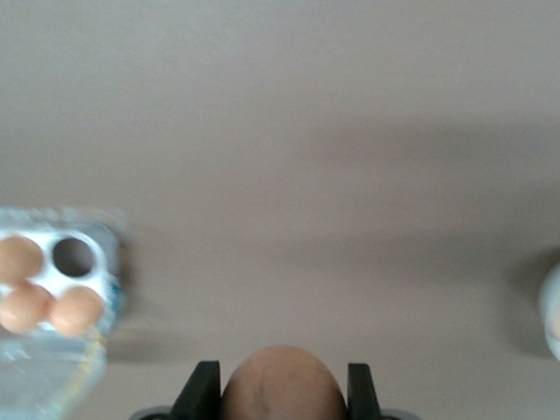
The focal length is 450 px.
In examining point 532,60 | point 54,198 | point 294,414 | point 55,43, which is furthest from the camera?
point 54,198

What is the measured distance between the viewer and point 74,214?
0.418 meters

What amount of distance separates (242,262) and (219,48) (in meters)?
0.183

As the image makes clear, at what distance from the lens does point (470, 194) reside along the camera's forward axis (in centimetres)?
37.1

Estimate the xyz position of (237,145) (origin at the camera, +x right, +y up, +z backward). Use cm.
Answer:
(-3.4, 5.3, -38.1)

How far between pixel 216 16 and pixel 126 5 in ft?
0.227

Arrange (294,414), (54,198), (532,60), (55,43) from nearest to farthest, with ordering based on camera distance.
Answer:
(294,414) → (532,60) → (55,43) → (54,198)

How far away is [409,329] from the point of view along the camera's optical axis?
16.48 inches

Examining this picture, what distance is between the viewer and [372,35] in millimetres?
341

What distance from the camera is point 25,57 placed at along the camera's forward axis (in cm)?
37.8

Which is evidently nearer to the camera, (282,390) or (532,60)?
(282,390)

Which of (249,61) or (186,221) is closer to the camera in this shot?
(249,61)

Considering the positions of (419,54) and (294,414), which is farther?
(419,54)

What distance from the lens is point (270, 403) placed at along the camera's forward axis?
0.139 m

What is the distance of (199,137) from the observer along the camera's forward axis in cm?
38.2

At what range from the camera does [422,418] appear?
45.1 centimetres

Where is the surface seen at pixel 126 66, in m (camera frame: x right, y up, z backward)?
(-0.120, 0.114, -0.370)

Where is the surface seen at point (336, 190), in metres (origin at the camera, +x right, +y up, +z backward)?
(0.048, 0.017, -0.383)

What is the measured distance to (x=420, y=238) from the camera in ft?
1.274

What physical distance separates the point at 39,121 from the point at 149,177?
0.100 meters

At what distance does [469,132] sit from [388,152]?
0.066 m

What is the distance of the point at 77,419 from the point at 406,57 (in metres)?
0.491

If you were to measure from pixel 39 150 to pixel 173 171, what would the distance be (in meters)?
0.117
